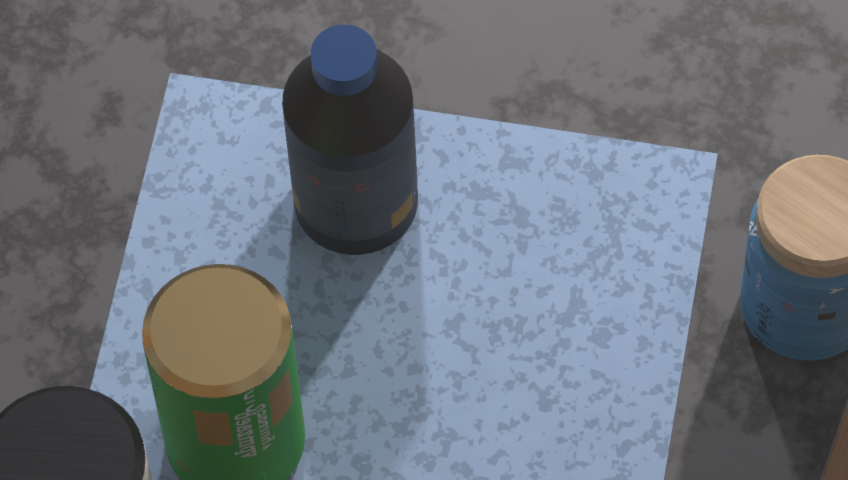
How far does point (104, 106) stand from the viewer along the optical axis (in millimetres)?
1713

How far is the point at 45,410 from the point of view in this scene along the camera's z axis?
59.55 inches

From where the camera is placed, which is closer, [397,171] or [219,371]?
[219,371]

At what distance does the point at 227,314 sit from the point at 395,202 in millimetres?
149

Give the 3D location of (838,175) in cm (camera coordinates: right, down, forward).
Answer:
(18.9, -2.9, 157.1)

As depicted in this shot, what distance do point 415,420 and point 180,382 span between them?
0.16 m

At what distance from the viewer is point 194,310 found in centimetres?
152.0

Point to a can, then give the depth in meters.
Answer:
(224, 375), 1.505 meters

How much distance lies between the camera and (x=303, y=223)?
1669 millimetres

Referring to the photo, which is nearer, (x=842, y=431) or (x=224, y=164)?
(x=224, y=164)

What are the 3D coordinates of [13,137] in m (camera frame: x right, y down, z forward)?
(-0.203, -0.051, 1.705)

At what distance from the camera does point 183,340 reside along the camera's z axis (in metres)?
1.51

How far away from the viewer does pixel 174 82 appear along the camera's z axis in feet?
5.63

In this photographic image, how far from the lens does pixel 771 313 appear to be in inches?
63.12

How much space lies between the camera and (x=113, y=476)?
149.7 cm

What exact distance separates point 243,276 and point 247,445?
0.08 m

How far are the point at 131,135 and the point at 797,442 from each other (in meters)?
0.36

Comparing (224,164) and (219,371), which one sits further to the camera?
(224,164)
